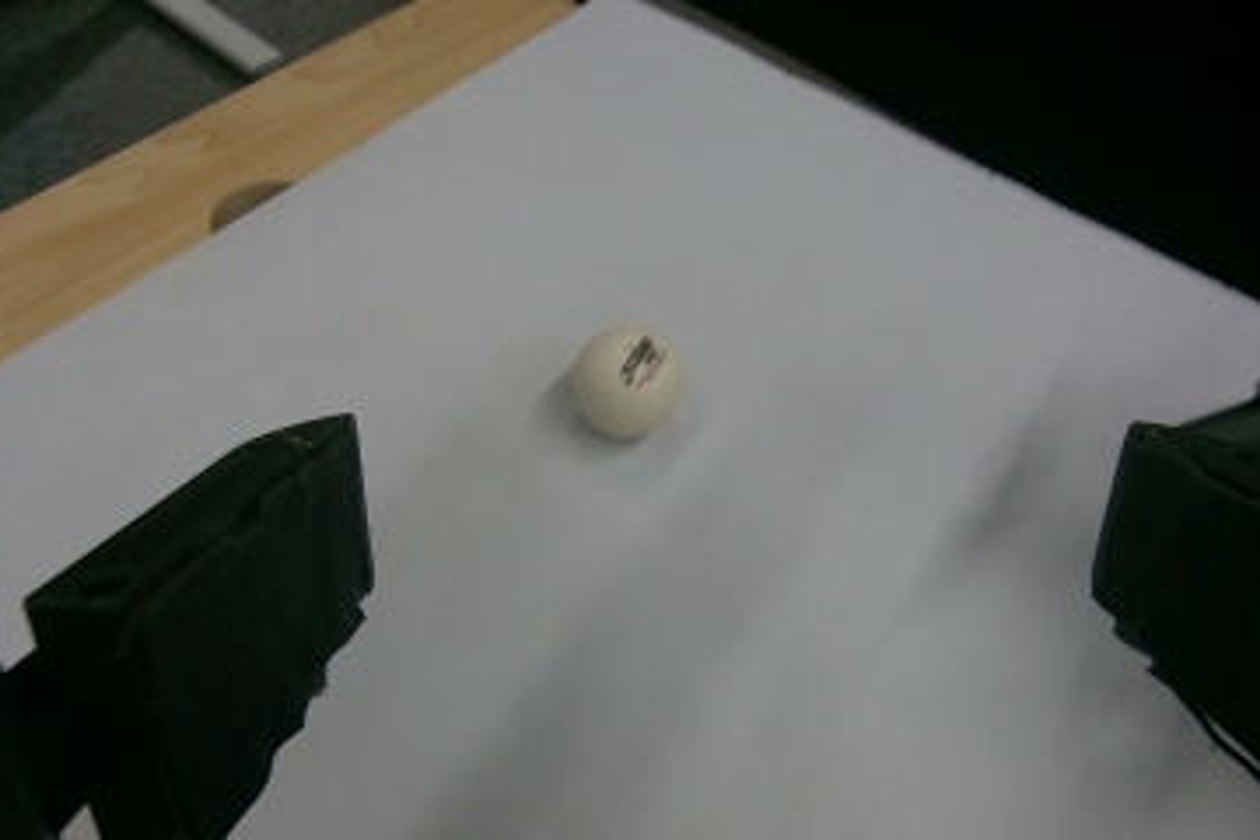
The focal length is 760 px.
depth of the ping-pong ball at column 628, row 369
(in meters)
~0.259 meters
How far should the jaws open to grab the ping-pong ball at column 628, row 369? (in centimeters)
~3.8 centimeters
